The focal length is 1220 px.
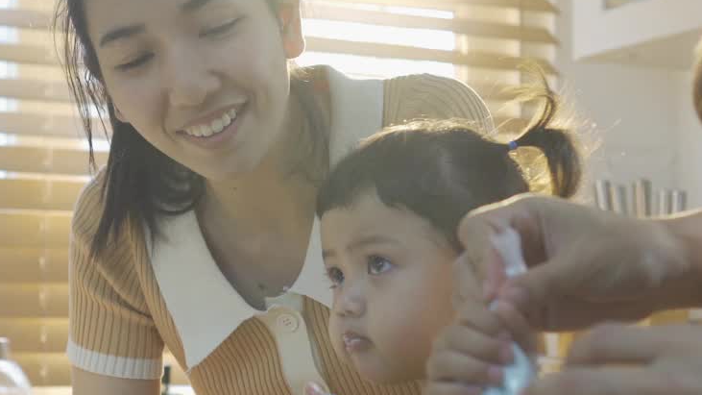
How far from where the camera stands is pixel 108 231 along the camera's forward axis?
1516 mm

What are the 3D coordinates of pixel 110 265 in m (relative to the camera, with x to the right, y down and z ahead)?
(-0.31, 0.09, 1.55)

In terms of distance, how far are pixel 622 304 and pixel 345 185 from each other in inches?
17.4

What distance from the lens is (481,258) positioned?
2.67ft

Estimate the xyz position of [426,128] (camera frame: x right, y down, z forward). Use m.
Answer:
(0.08, -0.08, 1.36)

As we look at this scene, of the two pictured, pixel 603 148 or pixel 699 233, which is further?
pixel 603 148

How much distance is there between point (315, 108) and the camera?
1.53 metres

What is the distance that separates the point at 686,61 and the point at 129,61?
1.95 meters

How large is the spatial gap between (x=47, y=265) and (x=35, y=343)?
16 centimetres

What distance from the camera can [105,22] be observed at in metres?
1.29

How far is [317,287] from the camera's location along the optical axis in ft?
4.67

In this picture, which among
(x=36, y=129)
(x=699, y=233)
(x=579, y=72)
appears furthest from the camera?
(x=579, y=72)

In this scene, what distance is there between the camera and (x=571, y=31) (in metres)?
3.00

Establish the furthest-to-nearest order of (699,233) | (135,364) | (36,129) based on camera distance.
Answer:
1. (36,129)
2. (135,364)
3. (699,233)

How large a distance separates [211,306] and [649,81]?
185cm

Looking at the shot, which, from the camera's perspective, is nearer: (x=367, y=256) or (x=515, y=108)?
(x=367, y=256)

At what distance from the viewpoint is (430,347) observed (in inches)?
47.4

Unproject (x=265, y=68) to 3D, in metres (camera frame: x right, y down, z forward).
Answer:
(-0.09, -0.14, 1.31)

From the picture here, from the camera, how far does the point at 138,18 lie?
1.26 m

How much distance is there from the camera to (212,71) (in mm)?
1271

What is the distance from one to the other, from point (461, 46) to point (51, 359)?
1.24m

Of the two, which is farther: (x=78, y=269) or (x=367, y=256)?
(x=78, y=269)

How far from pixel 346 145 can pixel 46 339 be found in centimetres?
119
